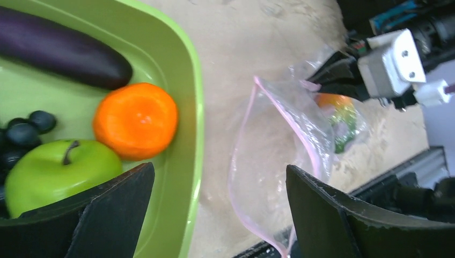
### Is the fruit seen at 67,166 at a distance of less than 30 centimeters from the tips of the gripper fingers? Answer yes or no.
yes

